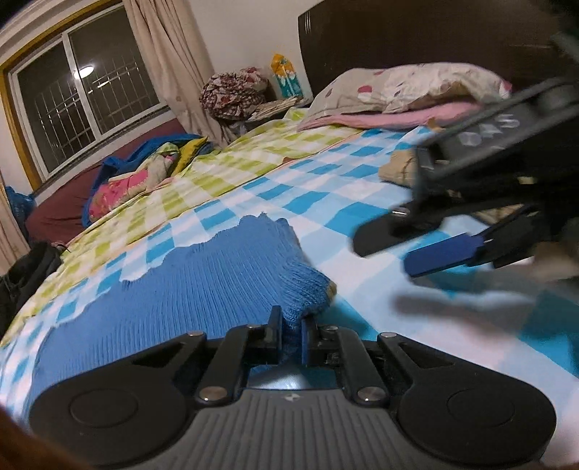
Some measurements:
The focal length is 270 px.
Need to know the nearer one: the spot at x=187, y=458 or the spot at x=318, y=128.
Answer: The spot at x=187, y=458 is in front.
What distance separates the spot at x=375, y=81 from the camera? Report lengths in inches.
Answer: 26.2 inches, roughly.
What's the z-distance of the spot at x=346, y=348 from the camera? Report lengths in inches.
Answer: It's roughly 3.4 inches from the lens.
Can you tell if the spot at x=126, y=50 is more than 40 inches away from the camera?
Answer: yes
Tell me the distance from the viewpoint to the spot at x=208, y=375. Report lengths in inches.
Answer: Around 2.6 inches.
